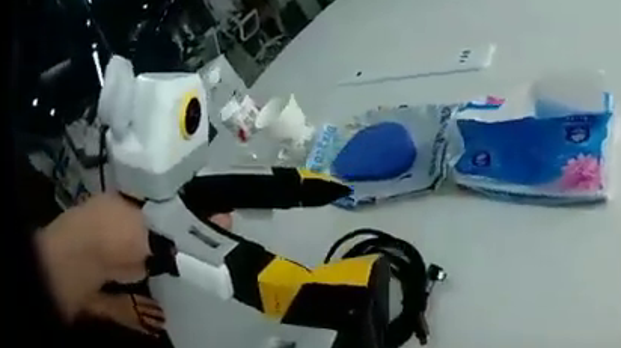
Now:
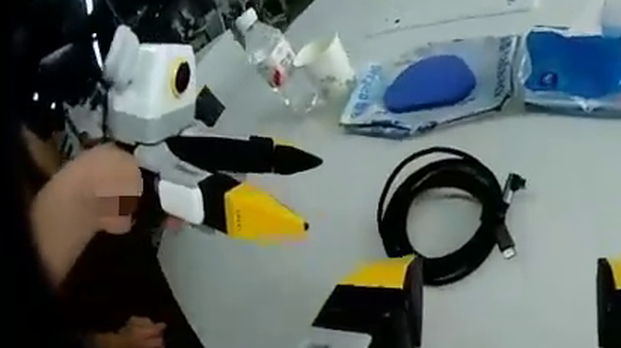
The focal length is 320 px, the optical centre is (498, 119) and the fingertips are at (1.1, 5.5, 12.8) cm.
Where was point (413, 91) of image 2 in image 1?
[358, 160]
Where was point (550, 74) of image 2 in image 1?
[484, 154]
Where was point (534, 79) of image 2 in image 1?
[467, 159]
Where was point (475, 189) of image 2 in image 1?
[401, 273]
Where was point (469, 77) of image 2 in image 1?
[410, 150]
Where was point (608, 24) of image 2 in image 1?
[542, 104]
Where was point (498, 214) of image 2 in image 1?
[422, 300]
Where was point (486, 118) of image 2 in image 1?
[421, 197]
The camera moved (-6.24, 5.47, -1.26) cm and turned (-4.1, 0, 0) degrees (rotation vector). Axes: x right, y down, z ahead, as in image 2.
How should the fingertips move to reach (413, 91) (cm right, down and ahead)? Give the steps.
Match in image 1: (358, 160)
Lens distortion: too large to triangulate
Estimated depth: about 35.6 cm
Right of the camera: about -9.7 cm
Down from the camera: about -3.2 cm
From the fingertips = (right, down, depth) - fingertips = (-9.7, -3.2, 35.6) - (1.1, 5.5, 12.8) = (-10.8, -8.7, 22.8) cm
Between the fingers? no
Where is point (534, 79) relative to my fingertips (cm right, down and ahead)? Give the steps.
Match in image 1: (467, 159)
Lens distortion: small
With the camera's turn undone = (467, 159) rotated by (4.1, 0, 0) degrees = (467, 136)
Disparity in x = 467 - 534 = -67 px
Pixels from centre = 467 - 498 = -31 px
Depth = (focal length * move right - pixels from centre * move ahead) / disparity = (320 * (-6.24) - (-31) * (-1.26)) / (-67) = (-1996.8 - 39.06) / (-67) = -2035.86 / (-67) = 30.4 cm
Right of the camera = (x - centre x) * depth / focal length = (534 - 498) * 30.4 / 320 = 3.4 cm
Down from the camera = (y - centre y) * depth / focal length = (79 - 119) * 30.4 / 320 = -3.8 cm
From the fingertips = (right, down, depth) - fingertips = (3.4, -3.8, 30.4) - (1.1, 5.5, 12.8) = (2.3, -9.3, 17.6) cm
Between the fingers? no
